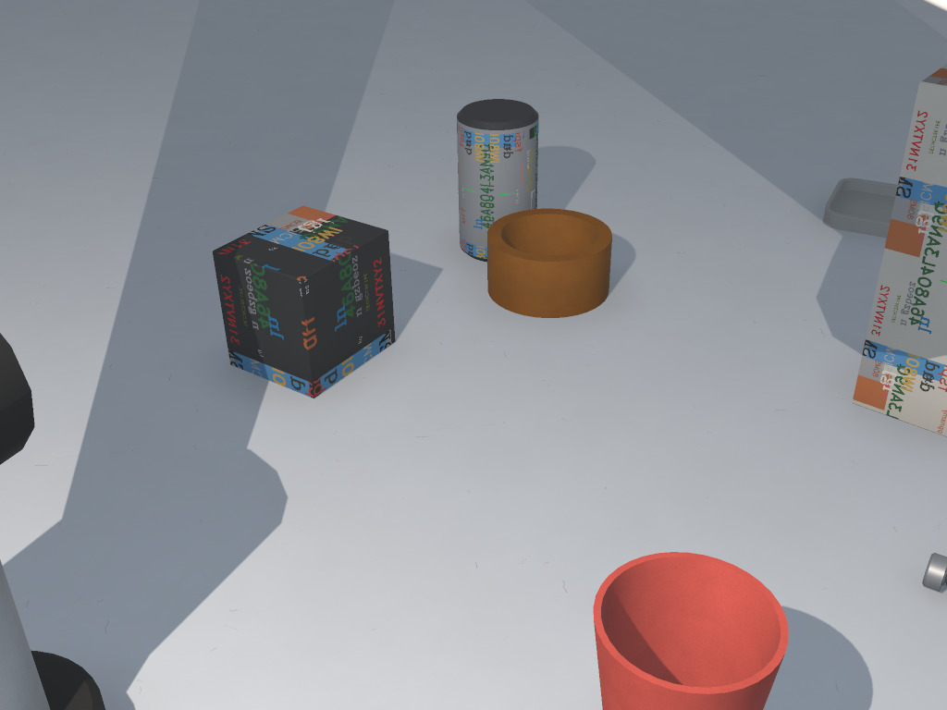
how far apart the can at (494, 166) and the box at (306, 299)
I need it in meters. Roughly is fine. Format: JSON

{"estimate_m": 0.23}

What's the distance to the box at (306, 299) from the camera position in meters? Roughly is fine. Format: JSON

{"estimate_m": 0.68}

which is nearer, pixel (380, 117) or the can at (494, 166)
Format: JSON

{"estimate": "can at (494, 166)"}

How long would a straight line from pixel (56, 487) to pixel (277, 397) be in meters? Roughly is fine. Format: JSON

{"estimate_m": 0.15}

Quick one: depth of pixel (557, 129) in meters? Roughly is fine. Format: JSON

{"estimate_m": 1.16}

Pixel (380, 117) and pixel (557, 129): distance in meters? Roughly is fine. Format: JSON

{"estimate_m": 0.20}

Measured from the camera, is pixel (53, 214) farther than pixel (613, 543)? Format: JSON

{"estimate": true}

